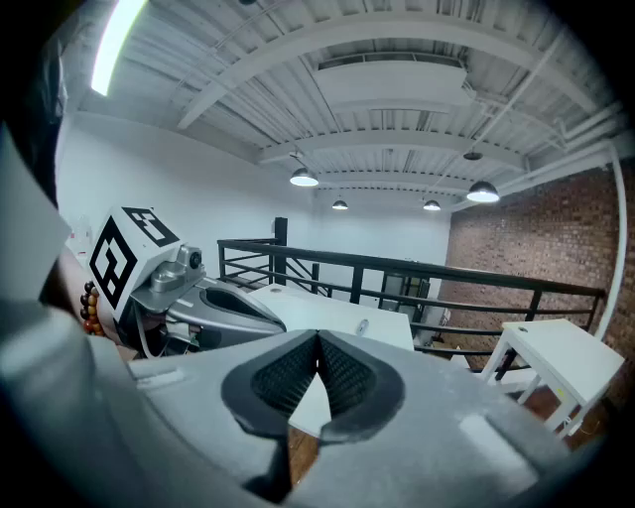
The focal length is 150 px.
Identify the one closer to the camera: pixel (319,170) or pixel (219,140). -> pixel (219,140)
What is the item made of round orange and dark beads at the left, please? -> It is a beaded bracelet worn on a wrist.
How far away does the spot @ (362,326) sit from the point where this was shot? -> approximately 0.57 m
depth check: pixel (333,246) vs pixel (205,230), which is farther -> pixel (333,246)
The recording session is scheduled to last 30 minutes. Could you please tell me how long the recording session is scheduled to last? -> The recording session is scheduled to last 30 minutes.
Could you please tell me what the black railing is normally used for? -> Preventing people from falling.
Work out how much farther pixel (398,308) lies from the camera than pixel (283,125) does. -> approximately 3.53 m
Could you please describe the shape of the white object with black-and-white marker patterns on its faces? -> It is shaped like a cube.
